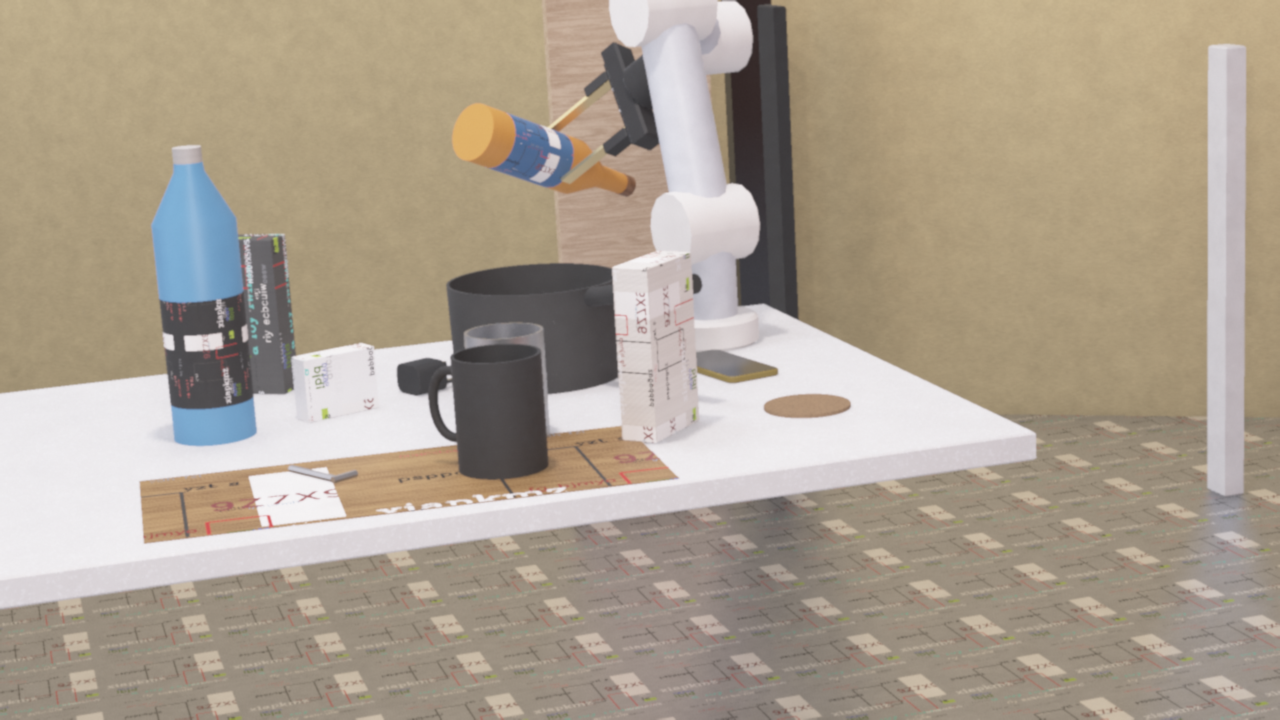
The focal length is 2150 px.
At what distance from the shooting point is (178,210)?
222.5 cm

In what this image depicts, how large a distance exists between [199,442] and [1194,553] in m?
2.640

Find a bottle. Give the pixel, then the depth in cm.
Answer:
(202, 309), 223.8 cm

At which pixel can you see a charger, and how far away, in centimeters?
(419, 375), 242.8 centimeters

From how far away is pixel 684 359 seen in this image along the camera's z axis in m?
2.215

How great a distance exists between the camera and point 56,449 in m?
2.291

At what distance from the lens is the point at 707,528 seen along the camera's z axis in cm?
470.8

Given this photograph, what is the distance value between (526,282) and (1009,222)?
304.1 cm

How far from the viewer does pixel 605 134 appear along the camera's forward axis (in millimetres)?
4638

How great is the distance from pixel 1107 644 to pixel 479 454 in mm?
2113

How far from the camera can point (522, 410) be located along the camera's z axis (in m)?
2.065

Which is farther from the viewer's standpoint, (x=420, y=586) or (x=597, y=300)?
(x=420, y=586)

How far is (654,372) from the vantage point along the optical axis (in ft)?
7.087

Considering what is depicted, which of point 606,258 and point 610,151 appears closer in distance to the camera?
point 610,151

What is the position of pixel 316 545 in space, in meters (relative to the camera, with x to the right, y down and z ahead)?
(-0.291, 0.167, 1.939)

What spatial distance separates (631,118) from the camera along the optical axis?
9.123 feet

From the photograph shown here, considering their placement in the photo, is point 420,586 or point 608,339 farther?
point 420,586

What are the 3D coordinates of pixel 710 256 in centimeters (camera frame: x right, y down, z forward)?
(8.4, -12.4, 257.4)

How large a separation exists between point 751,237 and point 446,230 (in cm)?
330.3
